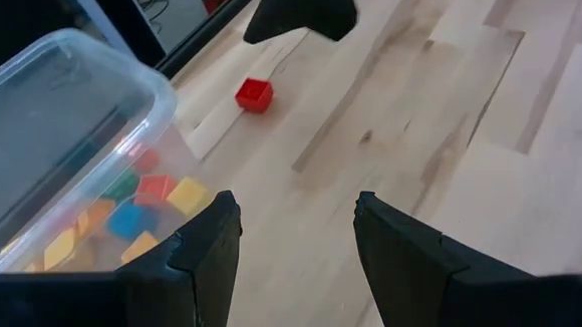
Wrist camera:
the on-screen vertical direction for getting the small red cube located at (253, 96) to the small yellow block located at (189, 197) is down
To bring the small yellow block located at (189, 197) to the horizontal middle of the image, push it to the right.
